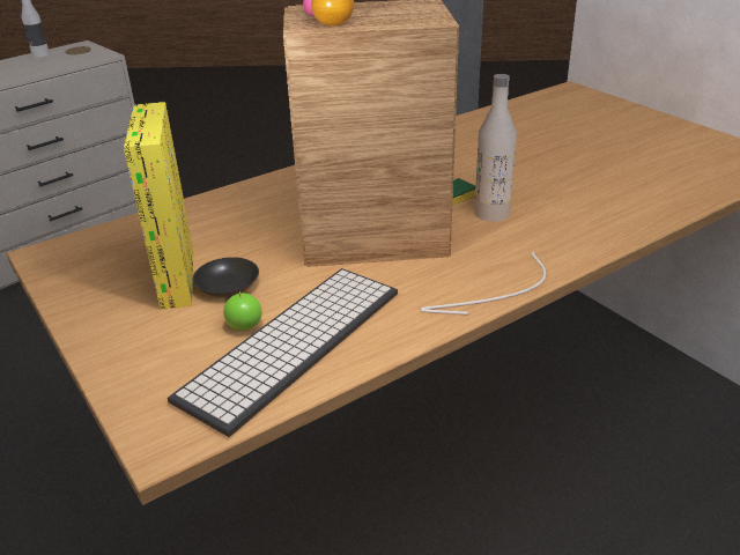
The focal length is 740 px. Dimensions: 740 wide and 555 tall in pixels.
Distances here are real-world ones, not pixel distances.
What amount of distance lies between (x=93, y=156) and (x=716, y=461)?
2280 millimetres

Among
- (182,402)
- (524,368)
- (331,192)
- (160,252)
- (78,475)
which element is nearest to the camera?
(182,402)

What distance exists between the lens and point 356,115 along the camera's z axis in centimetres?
128.2

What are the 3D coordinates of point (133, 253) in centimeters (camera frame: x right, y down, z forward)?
(-48.0, -4.8, 150.4)

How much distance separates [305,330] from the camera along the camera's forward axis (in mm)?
1247

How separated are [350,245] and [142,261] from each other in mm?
421

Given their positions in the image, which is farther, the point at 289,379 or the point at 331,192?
the point at 331,192

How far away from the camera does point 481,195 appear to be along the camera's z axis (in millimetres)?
1552

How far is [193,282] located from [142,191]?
0.218 meters

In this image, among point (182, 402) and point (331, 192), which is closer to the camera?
point (182, 402)

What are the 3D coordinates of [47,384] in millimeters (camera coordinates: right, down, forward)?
(-978, 325, 2249)

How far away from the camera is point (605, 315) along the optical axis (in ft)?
8.068

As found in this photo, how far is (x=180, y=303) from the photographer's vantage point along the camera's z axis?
1.337 metres

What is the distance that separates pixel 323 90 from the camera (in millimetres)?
1253

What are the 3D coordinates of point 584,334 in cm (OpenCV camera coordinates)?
(68.8, 18.4, 237.5)

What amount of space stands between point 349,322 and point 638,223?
2.253ft

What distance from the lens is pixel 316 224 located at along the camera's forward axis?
1.394 metres

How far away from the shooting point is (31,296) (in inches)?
54.53

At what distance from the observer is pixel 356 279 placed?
1.371 m

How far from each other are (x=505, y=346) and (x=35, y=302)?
1438 mm

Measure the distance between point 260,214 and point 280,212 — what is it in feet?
0.142

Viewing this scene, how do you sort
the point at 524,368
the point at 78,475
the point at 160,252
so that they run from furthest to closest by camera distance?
the point at 524,368 → the point at 78,475 → the point at 160,252
